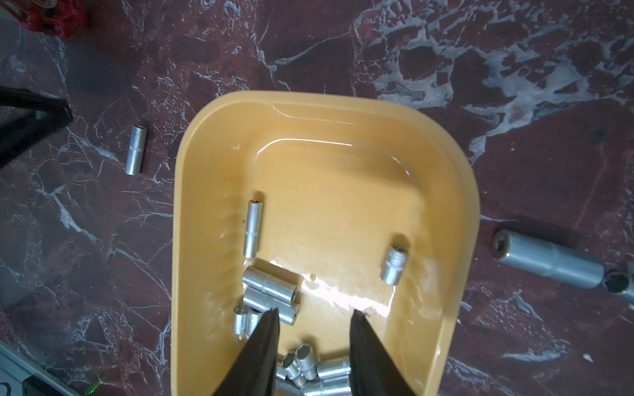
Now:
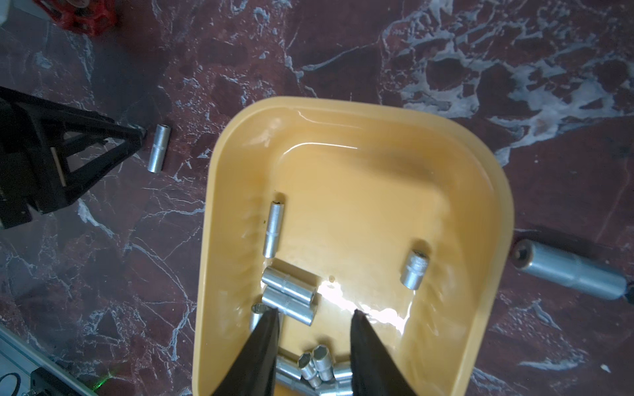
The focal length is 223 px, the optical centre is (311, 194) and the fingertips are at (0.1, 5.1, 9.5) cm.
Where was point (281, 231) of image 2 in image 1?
[261, 231]
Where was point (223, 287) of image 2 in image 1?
[203, 289]
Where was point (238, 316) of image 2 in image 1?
[220, 318]
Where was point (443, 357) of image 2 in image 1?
[420, 352]
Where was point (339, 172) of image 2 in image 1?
[317, 168]
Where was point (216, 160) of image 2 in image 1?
[182, 158]
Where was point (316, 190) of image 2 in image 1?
[294, 187]
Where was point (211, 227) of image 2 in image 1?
[180, 228]
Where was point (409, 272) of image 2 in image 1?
[388, 267]
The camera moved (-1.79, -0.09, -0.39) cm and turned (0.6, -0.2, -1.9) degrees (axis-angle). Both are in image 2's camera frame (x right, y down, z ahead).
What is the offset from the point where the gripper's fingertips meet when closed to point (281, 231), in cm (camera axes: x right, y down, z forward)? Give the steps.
In image 1: (261, 231)
Lens distortion: small
Without the rotation = (261, 231) rotated by (-0.6, 0.2, 1.9) degrees = (260, 232)
Disparity in x = 260 − 281 = -21 px
Pixels from centre = 260 − 311 = -51 px
Depth = (focal length × move right − pixels from centre × move ahead) / disparity = (223 × (-1.79) − (-51) × (-0.39)) / (-21) = (-399.17 − 19.89) / (-21) = -419.06 / (-21) = 20.0 cm
Right of the camera ≈ -2.7 cm
Down from the camera ≈ 3.1 cm
From the fingertips = (right, down, depth) − fingertips = (-2.7, 3.1, 20.0) − (0.1, 5.1, 9.5) = (-2.8, -2.0, 10.5) cm
Would closing now pinch that exact spot? no
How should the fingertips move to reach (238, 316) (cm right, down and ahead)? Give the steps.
In image 1: (220, 318)
Lens distortion: small
Without the rotation = (220, 318) rotated by (-0.6, 0.2, 1.9) degrees = (216, 318)
Disparity in x = 216 − 238 = -22 px
Pixels from centre = 216 − 311 = -95 px
Depth = (focal length × move right − pixels from centre × move ahead) / disparity = (223 × (-1.79) − (-95) × (-0.39)) / (-22) = (-399.17 − 37.05) / (-22) = -436.22 / (-22) = 19.8 cm
Right of the camera ≈ -6.5 cm
Down from the camera ≈ 10.2 cm
From the fingertips = (right, down, depth) − fingertips = (-6.5, 10.2, 19.8) − (0.1, 5.1, 9.5) = (-6.6, 5.1, 10.3) cm
Would closing now pinch that exact spot? no
